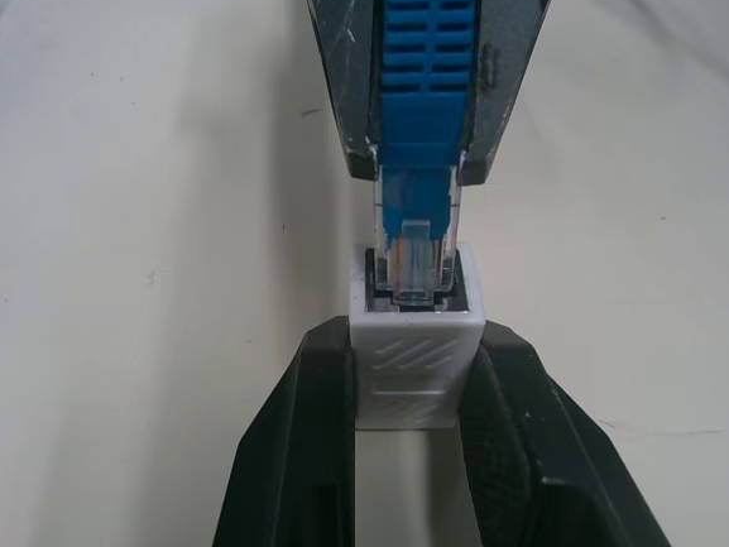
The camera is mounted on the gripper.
Q1. Depth to the white coupler at (413, 356), please. Give it in mm.
A1. It's roughly 79 millimetres from the lens.

Q2. Depth to the spot at (417, 204), please. Give it in mm.
A2. It's roughly 72 millimetres from the lens.

Q3. Depth to the spot at (257, 272), please. Give it in mm.
A3. It's roughly 120 millimetres from the lens.

Q4. Depth to the spot at (360, 13), please. Give it in mm.
A4. It's roughly 66 millimetres from the lens.

Q5. Depth to the spot at (350, 421), please. Give it in mm.
A5. It's roughly 66 millimetres from the lens.

Q6. Depth to the spot at (41, 509), please. Give it in mm.
A6. It's roughly 88 millimetres from the lens.

Q7. the camera and the spot at (339, 327) more than 210 millimetres apart? Write 1 for yes and 0 for no.
A7. 0

Q8. Along the viewing direction, how far away is the spot at (30, 19), in mm?
A8. Close to 191 millimetres.

